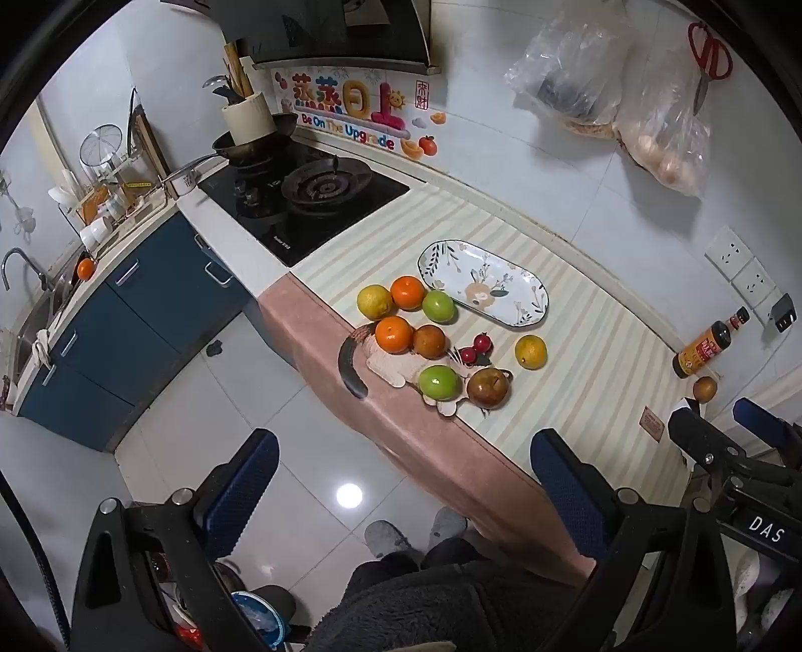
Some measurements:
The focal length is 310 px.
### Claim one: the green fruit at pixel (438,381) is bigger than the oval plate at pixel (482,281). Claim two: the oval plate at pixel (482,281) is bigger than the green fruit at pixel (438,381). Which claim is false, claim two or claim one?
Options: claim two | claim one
claim one

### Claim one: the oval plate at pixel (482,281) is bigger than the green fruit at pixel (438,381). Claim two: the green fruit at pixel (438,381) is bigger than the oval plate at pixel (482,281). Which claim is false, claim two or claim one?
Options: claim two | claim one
claim two

